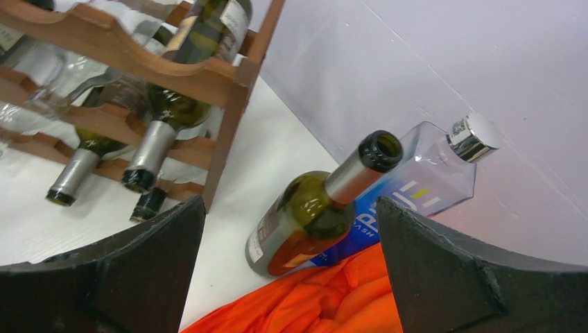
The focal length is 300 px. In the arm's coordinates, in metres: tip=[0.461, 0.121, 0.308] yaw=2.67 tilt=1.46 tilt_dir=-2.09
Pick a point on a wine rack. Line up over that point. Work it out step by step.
Wine rack: pixel (84, 30)
Going straight down, the gripper lands at: (204, 294)
Gap right in the picture ≈ -0.138 m
Gap up in the picture ≈ 0.129 m
Picture right, in the arm's axes = (cos(yaw), sin(yaw)) = (cos(2.67), sin(2.67)) = (-0.891, 0.454)
Picture up, in the arm's axes = (-sin(yaw), cos(yaw)) = (-0.454, -0.891)
Move = gap right · picture right + gap up · picture up = -0.138 · (-0.891, 0.454) + 0.129 · (-0.454, -0.891) = (0.064, -0.178) m
New position = tip + move = (0.461, 0.121) + (0.064, -0.178) = (0.525, -0.057) m
Distance to move = √(0.064² + (-0.178)²) = 0.189 m
Lined up before moving (within 0.02 m)? 0.189 ≥ 0.02, so no
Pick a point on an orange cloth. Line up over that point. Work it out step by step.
Orange cloth: pixel (323, 300)
Going straight down, the gripper lands at: (204, 294)
Gap right in the picture ≈ 0.143 m
Gap up in the picture ≈ -0.006 m
Picture right, in the arm's axes = (cos(yaw), sin(yaw)) = (cos(2.67), sin(2.67)) = (-0.891, 0.454)
Picture up, in the arm's axes = (-sin(yaw), cos(yaw)) = (-0.454, -0.891)
Move = gap right · picture right + gap up · picture up = 0.143 · (-0.891, 0.454) + (-0.006) · (-0.454, -0.891) = (-0.125, 0.070) m
New position = tip + move = (0.461, 0.121) + (-0.125, 0.070) = (0.336, 0.191) m
Distance to move = √((-0.125)² + 0.070²) = 0.143 m
Lined up before moving (within 0.02 m)? 0.143 ≥ 0.02, so no
